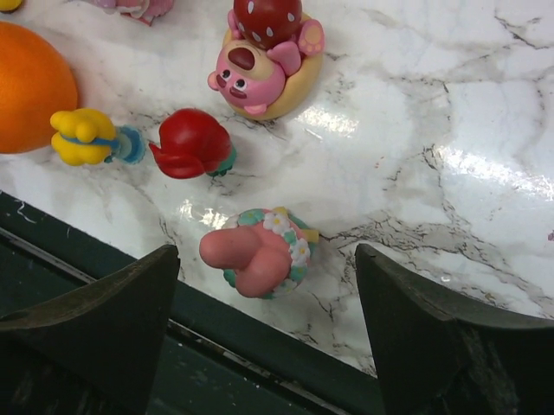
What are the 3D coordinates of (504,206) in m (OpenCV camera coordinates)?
(0.112, -0.002, 0.168)

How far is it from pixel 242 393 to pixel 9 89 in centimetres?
21.6

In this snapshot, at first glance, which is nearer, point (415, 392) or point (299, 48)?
point (415, 392)

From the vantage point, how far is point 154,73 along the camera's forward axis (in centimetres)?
21.3

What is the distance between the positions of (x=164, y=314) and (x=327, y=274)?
94 mm

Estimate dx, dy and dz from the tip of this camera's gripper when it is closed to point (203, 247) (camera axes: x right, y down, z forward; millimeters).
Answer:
(-22, -5, -23)

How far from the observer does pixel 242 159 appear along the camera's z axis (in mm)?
202

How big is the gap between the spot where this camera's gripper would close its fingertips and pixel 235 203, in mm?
63

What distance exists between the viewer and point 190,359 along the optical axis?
22.0 centimetres

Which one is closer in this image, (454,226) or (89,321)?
(89,321)

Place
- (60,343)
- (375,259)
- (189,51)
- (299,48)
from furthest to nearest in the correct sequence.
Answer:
(189,51) > (299,48) > (375,259) > (60,343)

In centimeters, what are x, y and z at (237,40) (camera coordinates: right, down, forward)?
(-2.0, -8.2, 16.3)

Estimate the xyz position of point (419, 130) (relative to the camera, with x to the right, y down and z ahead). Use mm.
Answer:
(73, -41, 176)

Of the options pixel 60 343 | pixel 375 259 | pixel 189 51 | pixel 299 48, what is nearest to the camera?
pixel 60 343

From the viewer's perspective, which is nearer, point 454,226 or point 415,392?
point 415,392

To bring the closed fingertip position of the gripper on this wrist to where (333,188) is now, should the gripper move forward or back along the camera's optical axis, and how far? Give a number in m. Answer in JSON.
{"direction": "forward", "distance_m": 0.040}

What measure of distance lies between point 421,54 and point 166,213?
0.565 ft

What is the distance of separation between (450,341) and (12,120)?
0.738 ft

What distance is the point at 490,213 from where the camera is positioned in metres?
0.170

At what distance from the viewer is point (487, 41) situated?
0.544 ft

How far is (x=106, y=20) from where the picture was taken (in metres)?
0.220

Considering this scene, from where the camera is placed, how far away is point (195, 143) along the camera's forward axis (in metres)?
0.158

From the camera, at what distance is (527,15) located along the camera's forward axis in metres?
0.161

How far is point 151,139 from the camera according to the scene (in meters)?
0.216

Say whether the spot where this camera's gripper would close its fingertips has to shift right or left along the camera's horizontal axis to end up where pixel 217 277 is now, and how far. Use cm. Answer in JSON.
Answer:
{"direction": "left", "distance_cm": 3.2}

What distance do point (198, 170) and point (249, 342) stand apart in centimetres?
11.3

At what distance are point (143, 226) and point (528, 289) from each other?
0.222m
